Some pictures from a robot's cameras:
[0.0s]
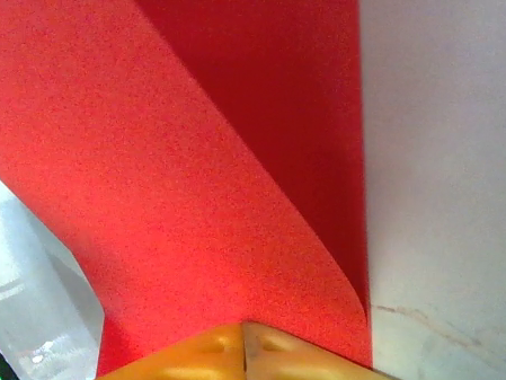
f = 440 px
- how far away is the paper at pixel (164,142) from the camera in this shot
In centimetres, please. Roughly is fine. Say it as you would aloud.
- nine centimetres
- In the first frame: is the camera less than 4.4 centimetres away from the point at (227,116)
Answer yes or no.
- no
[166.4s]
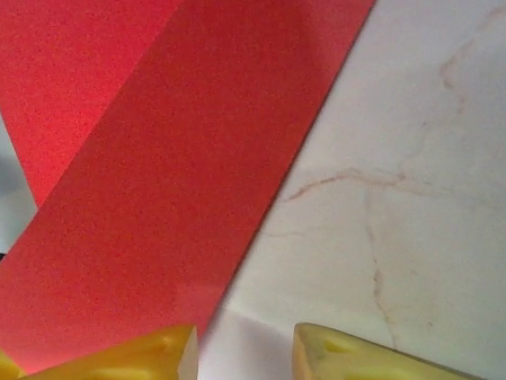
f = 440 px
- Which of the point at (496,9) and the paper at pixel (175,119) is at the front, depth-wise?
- the point at (496,9)
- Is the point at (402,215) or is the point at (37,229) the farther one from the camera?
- the point at (37,229)
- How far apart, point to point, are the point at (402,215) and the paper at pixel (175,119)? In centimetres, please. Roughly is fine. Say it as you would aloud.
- four centimetres
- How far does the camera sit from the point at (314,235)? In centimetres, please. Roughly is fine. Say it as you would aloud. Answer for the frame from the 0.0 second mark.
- seven centimetres
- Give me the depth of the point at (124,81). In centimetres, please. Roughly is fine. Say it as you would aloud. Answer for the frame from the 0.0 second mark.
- nine centimetres
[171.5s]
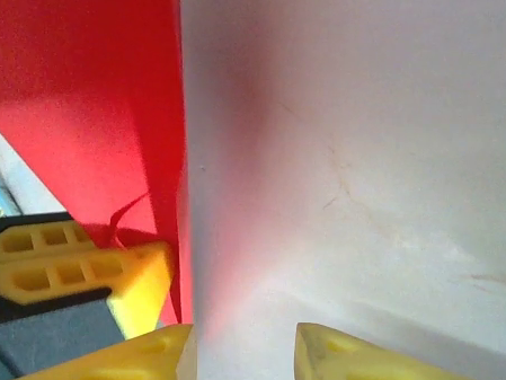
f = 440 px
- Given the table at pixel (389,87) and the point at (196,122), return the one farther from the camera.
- the point at (196,122)
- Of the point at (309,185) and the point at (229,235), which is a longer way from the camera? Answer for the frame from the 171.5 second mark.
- the point at (229,235)
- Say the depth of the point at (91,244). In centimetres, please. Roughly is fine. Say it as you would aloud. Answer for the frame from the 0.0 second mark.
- thirteen centimetres
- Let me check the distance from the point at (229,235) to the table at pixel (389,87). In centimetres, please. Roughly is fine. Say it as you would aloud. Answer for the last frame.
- nine centimetres
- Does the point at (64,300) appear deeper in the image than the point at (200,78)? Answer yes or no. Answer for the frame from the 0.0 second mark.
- yes
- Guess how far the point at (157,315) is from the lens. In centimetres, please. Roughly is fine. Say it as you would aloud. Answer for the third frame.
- sixteen centimetres
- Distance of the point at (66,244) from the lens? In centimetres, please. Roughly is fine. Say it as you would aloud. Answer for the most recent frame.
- fifteen centimetres
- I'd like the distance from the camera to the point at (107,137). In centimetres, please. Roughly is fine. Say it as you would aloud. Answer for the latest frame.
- thirteen centimetres
